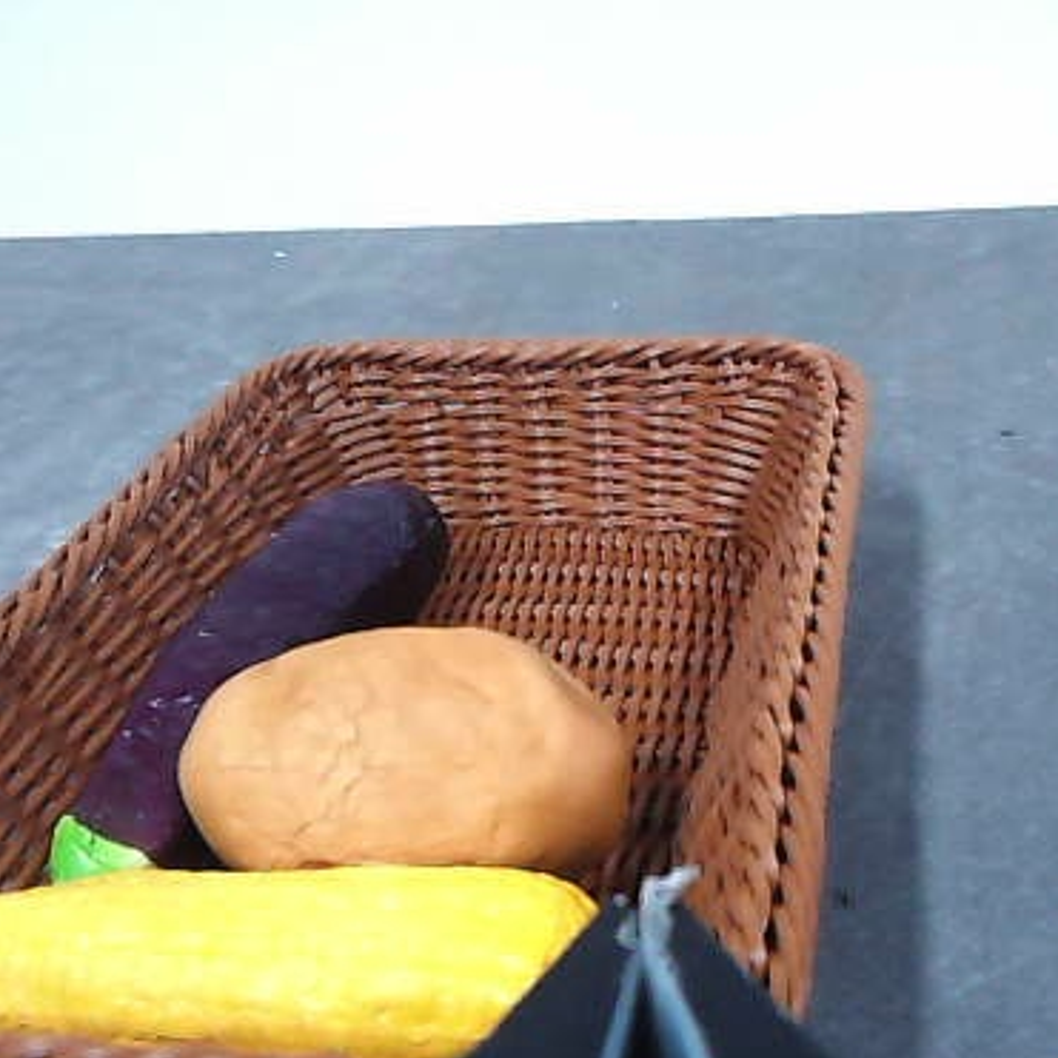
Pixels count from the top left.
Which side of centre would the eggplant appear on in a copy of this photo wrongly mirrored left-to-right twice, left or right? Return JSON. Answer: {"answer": "left"}
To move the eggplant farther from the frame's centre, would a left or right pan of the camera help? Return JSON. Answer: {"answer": "right"}
